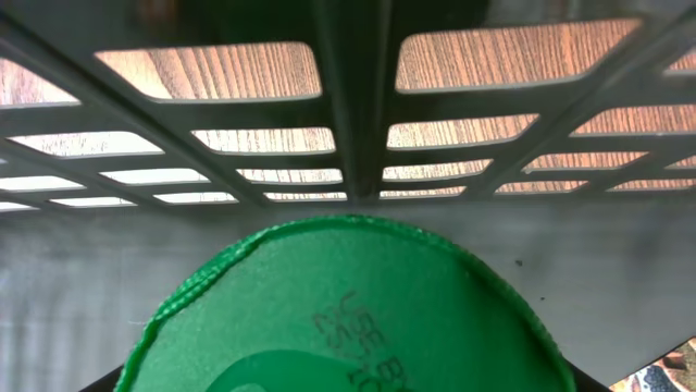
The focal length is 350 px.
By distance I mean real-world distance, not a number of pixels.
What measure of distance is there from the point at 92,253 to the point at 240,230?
6.2 cm

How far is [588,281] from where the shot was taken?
130 millimetres

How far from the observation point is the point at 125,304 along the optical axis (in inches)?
5.49

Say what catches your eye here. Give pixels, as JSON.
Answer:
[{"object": "round green lid", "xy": [348, 316]}]

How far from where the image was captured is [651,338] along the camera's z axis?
5.03 inches

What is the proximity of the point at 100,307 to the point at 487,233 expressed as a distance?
15.5 centimetres

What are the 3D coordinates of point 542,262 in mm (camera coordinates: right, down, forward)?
(72, 25, 131)

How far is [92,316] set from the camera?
140 mm

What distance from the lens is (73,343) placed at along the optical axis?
139 mm

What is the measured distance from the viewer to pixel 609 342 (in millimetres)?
128

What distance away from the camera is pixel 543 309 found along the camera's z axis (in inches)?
5.12

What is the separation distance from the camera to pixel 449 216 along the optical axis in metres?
0.132

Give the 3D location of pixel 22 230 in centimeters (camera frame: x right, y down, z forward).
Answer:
(-13.1, 1.4, 14.1)

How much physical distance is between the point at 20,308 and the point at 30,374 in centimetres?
2.6
